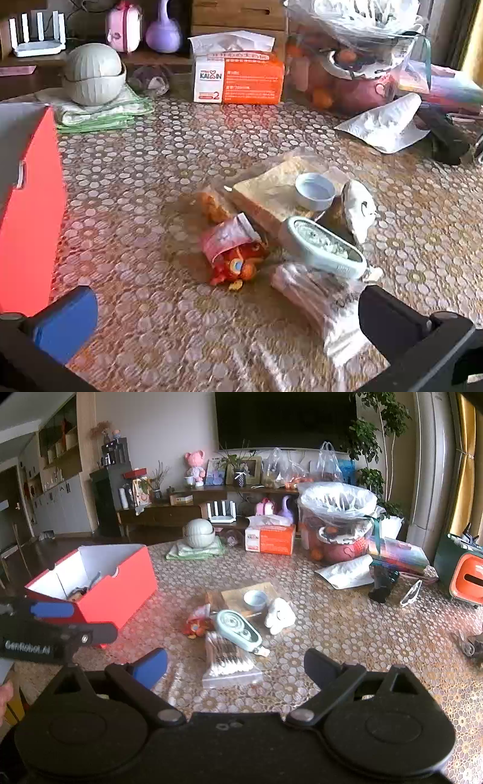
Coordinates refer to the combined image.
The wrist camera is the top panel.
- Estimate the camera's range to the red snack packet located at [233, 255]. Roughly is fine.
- approx. 34 centimetres
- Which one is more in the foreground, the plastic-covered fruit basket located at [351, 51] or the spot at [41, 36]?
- the plastic-covered fruit basket located at [351, 51]
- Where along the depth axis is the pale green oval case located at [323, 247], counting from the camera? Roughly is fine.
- approx. 34 centimetres
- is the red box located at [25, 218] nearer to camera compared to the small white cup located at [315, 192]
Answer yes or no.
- yes
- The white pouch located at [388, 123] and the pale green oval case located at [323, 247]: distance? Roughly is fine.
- approx. 31 centimetres
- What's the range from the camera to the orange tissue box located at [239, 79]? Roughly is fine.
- approx. 59 centimetres
